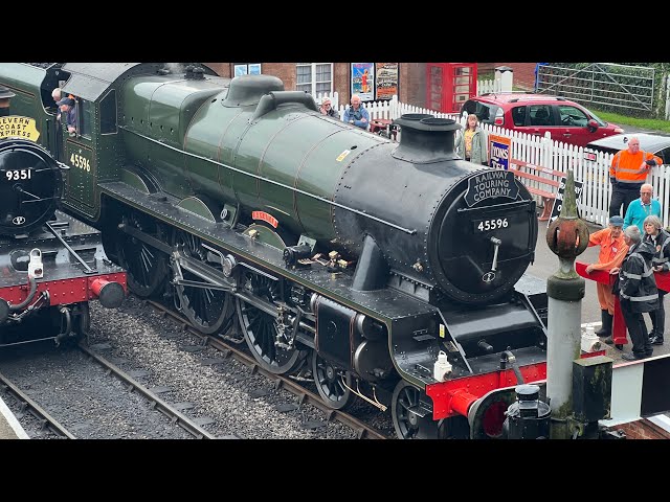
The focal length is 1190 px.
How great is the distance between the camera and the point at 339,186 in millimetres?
11938

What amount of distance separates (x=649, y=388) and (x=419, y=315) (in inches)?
83.6

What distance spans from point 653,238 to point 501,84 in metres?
15.3

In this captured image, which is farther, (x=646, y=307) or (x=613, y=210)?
(x=613, y=210)

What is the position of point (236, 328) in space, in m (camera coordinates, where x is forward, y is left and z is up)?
(14.07, 1.17, -0.92)

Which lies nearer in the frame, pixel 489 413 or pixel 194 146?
pixel 489 413

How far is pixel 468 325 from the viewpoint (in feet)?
36.0

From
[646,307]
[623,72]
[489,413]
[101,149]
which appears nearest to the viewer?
[489,413]

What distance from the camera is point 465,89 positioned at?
26266 millimetres

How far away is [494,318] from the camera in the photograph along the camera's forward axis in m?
11.2

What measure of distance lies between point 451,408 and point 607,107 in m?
20.5

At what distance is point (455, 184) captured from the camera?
35.2 feet

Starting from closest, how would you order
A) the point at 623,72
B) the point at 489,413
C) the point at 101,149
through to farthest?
the point at 489,413, the point at 101,149, the point at 623,72

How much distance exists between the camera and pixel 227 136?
1367cm

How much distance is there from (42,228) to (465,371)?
6081 millimetres

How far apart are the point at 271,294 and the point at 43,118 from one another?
19.3 ft

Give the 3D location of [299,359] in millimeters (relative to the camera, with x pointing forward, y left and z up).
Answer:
(12656, 373, -1153)

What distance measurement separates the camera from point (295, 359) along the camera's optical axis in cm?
1269

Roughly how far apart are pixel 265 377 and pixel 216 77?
4.62 meters

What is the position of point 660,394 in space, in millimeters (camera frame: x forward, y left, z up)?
(10570, -2889, -1279)

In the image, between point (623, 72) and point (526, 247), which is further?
point (623, 72)

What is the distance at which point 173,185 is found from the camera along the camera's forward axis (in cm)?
1511

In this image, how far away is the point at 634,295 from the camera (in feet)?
40.3
